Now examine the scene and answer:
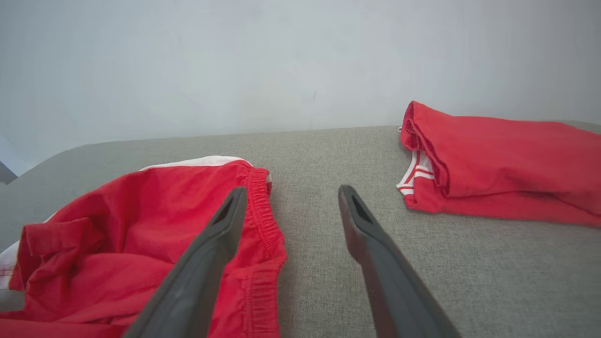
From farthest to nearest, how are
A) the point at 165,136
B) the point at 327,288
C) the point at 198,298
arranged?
the point at 165,136 → the point at 327,288 → the point at 198,298

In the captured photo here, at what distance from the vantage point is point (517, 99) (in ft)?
1.326

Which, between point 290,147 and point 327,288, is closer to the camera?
point 327,288

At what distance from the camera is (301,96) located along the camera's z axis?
481 mm

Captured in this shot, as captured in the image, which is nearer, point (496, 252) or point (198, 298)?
point (198, 298)

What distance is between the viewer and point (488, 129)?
0.801 ft

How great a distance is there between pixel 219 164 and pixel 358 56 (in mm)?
329

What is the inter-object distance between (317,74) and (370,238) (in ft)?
1.394

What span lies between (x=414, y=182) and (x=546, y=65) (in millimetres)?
394

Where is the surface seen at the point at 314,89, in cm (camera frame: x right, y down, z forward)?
(3.1, -15.8, 46.8)

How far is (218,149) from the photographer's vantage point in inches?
13.31

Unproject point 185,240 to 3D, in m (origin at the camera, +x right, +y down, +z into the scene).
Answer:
(-0.090, 0.058, 0.181)

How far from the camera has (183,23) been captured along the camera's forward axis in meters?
0.432

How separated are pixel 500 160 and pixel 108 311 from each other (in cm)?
31.3

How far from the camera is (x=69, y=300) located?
0.532 feet

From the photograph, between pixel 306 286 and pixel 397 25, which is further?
pixel 397 25

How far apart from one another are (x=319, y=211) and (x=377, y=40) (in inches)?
13.33

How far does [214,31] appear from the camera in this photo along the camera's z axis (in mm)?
432

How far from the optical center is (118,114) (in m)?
0.593

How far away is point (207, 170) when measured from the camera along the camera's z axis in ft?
0.739

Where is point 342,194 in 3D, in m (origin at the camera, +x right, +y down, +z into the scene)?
(0.019, 0.012, 0.100)

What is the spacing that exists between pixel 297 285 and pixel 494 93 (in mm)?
485

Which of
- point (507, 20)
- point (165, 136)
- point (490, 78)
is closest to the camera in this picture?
point (507, 20)
